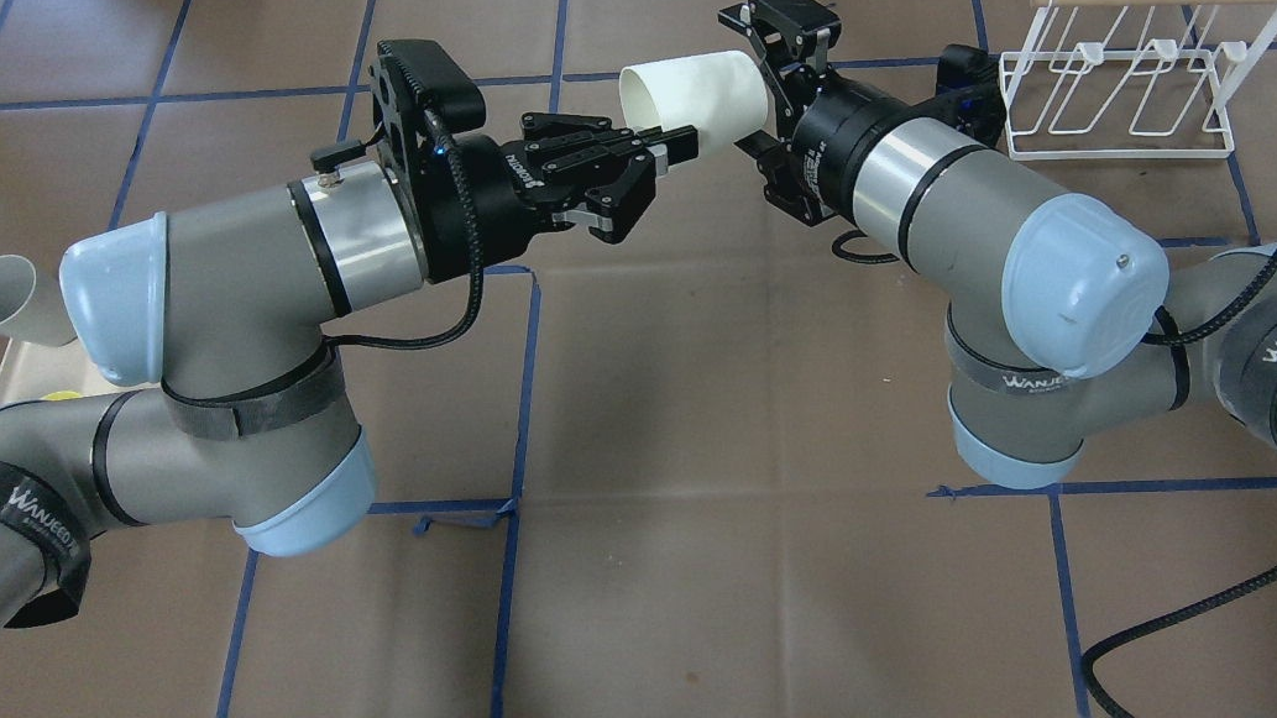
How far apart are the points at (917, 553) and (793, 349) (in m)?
0.219
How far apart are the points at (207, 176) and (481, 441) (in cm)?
46.9
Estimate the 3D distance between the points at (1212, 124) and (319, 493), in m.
0.887
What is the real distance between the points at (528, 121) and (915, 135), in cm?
24.9
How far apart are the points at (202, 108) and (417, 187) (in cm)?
74.8
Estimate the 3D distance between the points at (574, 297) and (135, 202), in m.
0.516
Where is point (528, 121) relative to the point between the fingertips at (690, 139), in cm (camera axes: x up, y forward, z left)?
0.9, -1.2, 10.2
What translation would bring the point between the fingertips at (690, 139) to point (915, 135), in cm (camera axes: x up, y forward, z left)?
-1.5, -10.7, -12.6
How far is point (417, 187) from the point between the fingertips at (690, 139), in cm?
18.4
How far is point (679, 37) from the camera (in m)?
1.009
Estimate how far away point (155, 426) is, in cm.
44.8
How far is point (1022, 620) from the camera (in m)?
0.733
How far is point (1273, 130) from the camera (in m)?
0.911
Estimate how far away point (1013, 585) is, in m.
0.743
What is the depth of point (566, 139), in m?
0.525
